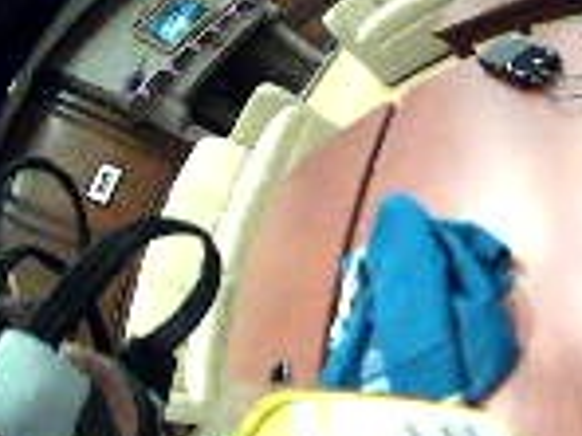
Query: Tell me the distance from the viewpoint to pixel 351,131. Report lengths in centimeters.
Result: 72
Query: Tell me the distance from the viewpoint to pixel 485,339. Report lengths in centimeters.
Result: 19
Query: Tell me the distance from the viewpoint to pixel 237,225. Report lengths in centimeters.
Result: 159
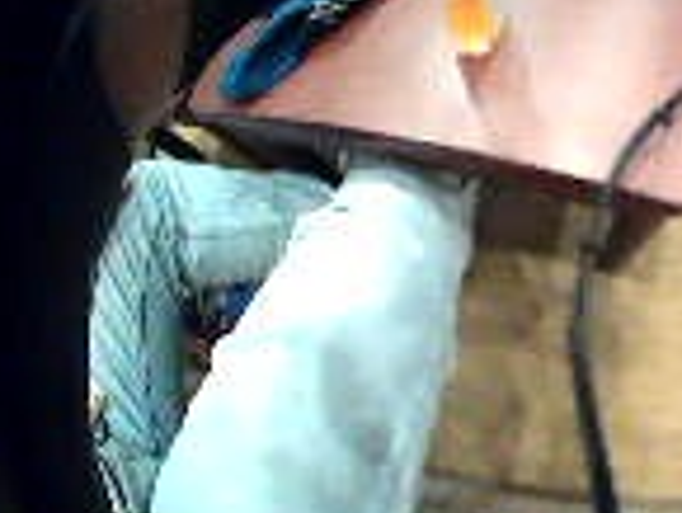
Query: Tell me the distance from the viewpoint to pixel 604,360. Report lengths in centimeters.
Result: 54
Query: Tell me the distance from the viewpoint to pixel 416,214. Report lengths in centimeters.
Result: 30
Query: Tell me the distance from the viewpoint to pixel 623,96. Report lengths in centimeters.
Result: 20
